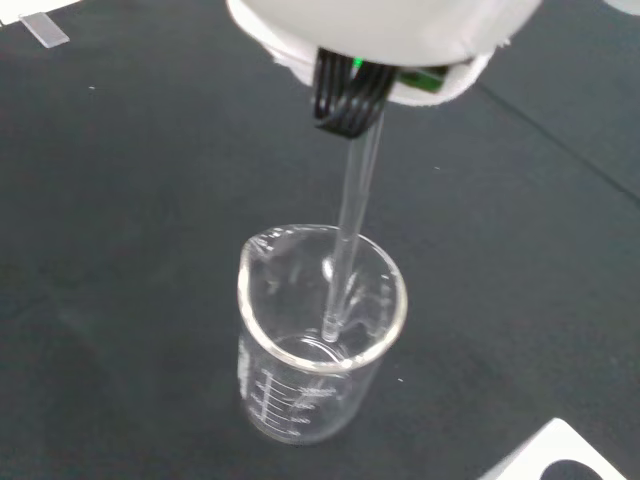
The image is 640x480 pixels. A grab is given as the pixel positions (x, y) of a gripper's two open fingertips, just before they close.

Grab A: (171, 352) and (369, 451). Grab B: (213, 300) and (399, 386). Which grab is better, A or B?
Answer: B

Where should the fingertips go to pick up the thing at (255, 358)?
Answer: [[214, 301], [413, 347]]

